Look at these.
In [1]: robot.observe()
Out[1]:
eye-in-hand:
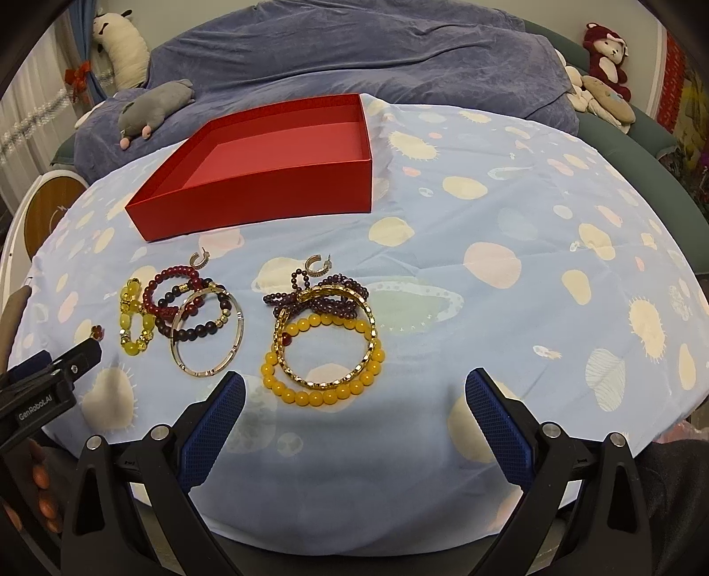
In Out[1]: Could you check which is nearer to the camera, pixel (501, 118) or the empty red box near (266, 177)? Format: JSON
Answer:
{"estimate": "empty red box near (266, 177)"}
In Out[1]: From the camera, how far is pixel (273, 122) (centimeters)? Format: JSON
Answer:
{"estimate_cm": 34.5}
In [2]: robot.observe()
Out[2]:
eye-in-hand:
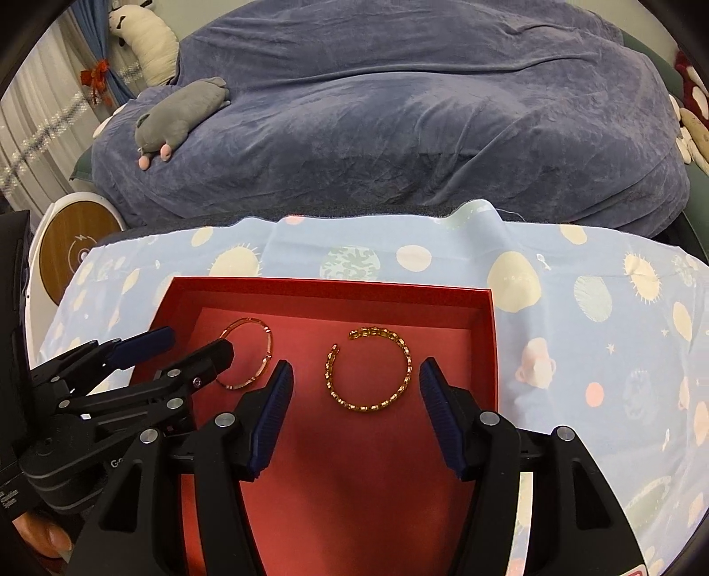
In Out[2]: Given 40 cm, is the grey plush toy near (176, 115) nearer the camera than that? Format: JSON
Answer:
{"estimate": false}
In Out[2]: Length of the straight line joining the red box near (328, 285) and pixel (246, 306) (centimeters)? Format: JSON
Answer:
{"estimate_cm": 8.5}
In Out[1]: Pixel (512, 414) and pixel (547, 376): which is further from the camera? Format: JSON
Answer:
{"estimate": "pixel (547, 376)"}
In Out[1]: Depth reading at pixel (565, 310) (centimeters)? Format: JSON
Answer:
{"estimate_cm": 15.7}
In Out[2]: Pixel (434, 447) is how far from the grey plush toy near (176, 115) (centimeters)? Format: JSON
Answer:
{"estimate_cm": 108.3}
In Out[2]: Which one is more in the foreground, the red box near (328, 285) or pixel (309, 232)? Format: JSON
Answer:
{"estimate": "red box near (328, 285)"}
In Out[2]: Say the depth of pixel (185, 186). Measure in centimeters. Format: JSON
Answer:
{"estimate_cm": 70.4}
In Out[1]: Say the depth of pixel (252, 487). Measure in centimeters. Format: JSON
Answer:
{"estimate_cm": 10.9}
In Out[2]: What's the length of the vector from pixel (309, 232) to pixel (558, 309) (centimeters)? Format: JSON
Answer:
{"estimate_cm": 23.2}
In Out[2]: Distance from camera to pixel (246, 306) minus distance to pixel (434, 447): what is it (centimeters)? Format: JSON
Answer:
{"estimate_cm": 6.5}
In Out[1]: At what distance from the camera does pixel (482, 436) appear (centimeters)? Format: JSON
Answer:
{"estimate_cm": 11.9}
